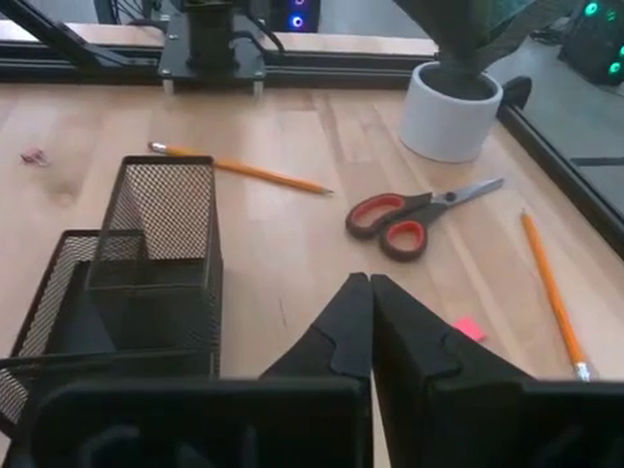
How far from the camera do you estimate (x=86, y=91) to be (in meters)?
0.494

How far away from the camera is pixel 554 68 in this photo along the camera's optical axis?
293.8 centimetres

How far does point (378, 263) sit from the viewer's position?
34.8cm

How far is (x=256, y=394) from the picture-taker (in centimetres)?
3.5

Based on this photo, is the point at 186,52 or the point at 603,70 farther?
the point at 603,70

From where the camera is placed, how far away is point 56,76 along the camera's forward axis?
0.494m

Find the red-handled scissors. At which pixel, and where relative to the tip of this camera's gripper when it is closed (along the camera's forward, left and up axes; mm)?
(415,213), offset (275, -80, 37)

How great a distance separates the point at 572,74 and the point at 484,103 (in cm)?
311.9

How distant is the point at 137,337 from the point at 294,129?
0.316 meters

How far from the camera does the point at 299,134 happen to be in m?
0.474

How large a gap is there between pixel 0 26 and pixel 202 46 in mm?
300

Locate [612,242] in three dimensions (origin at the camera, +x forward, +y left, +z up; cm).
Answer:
(38.4, -28.2, -0.8)

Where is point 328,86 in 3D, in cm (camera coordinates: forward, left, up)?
(55.7, -2.2, 19.4)

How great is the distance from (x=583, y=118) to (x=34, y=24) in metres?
2.765

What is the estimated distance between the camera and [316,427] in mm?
36

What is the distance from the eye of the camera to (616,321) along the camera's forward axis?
32.5cm

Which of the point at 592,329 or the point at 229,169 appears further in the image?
the point at 229,169

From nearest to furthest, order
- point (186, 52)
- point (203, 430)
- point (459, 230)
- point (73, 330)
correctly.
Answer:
point (203, 430) < point (73, 330) < point (459, 230) < point (186, 52)
